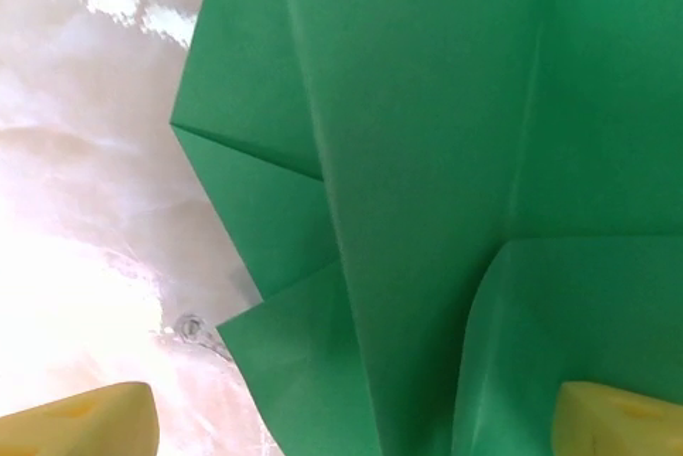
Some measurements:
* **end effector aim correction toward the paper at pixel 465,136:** 17 millimeters to the right; 43 millimeters up
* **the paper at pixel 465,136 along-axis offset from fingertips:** 15 millimeters
